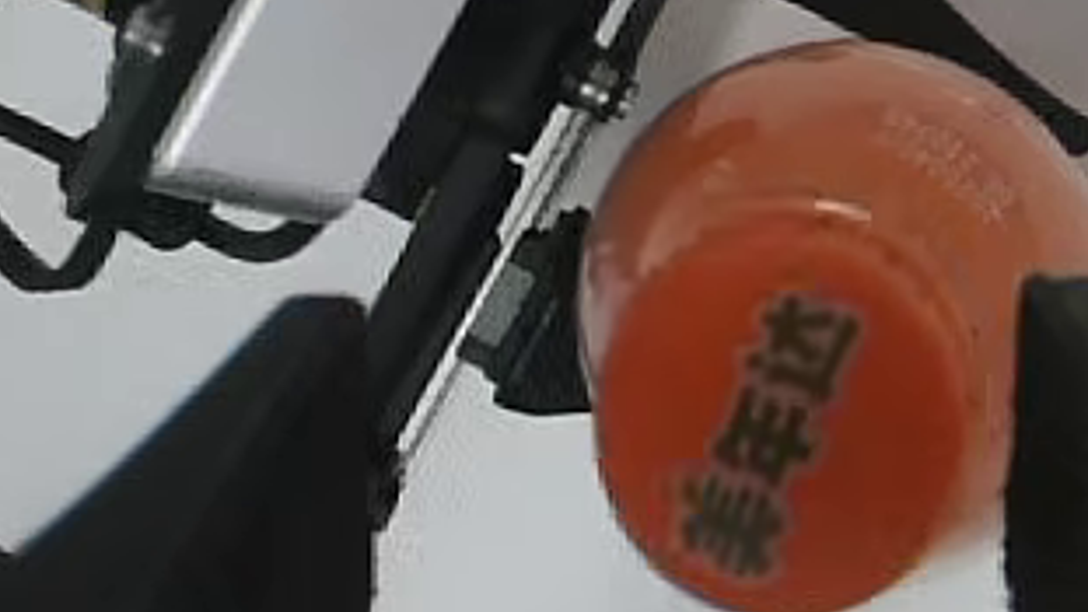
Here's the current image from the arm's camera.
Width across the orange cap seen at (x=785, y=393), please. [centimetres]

3.1

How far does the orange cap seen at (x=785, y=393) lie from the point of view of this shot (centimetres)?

13.3

